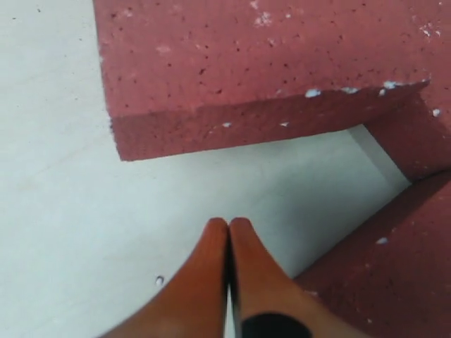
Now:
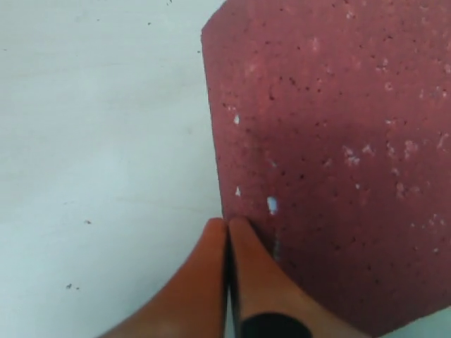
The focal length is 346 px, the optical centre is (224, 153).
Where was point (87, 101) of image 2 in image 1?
out of view
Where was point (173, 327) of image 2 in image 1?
on the gripper
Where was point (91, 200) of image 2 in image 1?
out of view
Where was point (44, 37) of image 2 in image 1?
out of view
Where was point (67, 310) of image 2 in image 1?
out of view
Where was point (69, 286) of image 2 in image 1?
out of view
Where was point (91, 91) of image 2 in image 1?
out of view
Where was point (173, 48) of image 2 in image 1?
out of view
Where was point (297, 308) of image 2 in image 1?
on the gripper
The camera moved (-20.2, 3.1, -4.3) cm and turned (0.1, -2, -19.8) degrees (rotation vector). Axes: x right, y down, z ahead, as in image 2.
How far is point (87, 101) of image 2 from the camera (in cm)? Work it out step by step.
Same point in image 1: out of view, so can't triangulate
Depth ≈ 18.1 cm
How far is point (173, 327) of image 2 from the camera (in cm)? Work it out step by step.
Same point in image 1: it moves with the camera, so can't triangulate
Depth ≈ 6.0 cm
